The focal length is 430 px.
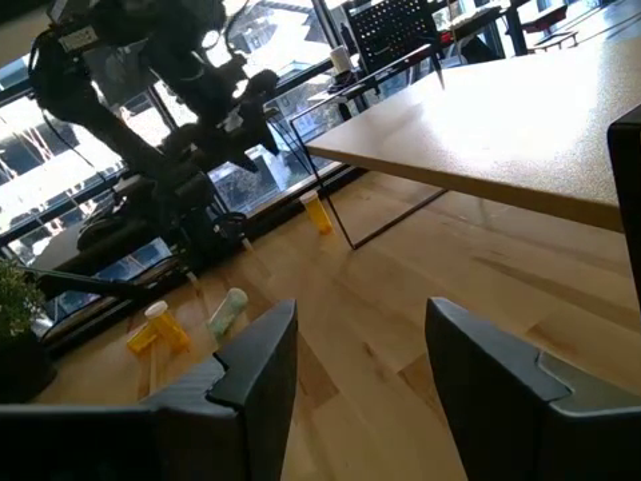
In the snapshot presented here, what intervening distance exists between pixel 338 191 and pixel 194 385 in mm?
738

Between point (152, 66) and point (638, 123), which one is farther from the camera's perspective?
point (152, 66)

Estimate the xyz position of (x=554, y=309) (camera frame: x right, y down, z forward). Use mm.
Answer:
(181, 53, 329)

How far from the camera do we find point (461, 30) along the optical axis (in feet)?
8.145

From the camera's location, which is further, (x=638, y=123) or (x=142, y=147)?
(x=142, y=147)

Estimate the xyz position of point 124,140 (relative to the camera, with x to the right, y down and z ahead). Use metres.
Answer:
(-0.300, -0.153, 0.667)

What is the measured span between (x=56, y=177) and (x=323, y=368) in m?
3.465

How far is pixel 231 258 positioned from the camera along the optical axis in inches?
28.90

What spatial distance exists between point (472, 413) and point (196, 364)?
1.505 feet

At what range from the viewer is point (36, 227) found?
3246 mm

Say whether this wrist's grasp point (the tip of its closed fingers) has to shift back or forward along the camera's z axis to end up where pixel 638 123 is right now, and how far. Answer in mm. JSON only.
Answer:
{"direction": "forward", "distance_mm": 22}

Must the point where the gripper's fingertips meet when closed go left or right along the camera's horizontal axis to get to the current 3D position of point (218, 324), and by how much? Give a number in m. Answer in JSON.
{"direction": "left", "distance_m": 0.136}

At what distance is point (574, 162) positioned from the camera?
0.636ft

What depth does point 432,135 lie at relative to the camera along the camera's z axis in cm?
32.1

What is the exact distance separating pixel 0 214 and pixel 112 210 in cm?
268.6

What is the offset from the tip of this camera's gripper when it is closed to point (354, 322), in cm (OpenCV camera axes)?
(2.1, 6.2, 31.9)

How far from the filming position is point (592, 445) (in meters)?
0.050

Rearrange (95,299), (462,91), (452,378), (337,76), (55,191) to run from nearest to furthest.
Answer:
(452,378)
(462,91)
(95,299)
(337,76)
(55,191)

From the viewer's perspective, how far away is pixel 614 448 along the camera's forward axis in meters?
0.047

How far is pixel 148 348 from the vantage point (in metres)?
0.582

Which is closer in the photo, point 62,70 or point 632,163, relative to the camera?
point 632,163

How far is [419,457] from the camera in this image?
0.900 ft

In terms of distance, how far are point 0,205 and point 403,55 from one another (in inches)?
116.61

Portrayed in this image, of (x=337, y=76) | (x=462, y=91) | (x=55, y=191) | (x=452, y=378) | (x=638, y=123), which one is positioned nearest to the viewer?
(x=452, y=378)

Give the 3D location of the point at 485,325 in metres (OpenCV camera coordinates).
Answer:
(0.034, 0.017, 0.088)

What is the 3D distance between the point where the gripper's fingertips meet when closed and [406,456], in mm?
214

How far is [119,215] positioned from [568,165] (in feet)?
3.552
